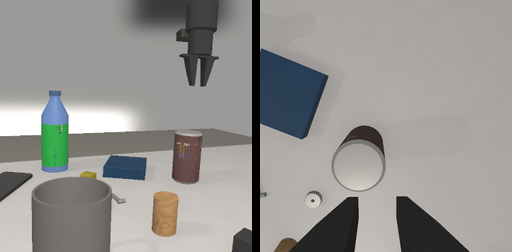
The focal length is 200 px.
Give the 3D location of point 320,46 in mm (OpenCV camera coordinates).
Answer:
(-110, -134, 328)

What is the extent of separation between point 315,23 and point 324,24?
1.6 cm

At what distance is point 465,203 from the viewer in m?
0.382

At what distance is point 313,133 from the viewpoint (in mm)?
349

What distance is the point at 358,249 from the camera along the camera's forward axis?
0.386 meters

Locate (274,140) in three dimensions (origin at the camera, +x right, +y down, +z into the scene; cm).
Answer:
(-19.8, 2.7, 34.8)

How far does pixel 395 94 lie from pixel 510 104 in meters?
0.204

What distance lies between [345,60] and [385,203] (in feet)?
0.882

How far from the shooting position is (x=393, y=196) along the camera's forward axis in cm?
37.3

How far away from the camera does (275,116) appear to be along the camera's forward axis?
0.315m

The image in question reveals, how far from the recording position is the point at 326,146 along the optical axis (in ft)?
1.159

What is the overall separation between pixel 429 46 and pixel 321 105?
0.686ft

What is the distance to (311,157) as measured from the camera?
355 mm

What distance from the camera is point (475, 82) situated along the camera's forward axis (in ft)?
1.143

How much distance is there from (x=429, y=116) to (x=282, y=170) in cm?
28.2

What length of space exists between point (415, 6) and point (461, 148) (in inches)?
9.99

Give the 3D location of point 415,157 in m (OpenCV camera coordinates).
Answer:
(0.054, 0.058, 0.364)

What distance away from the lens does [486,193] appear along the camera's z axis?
0.380 m
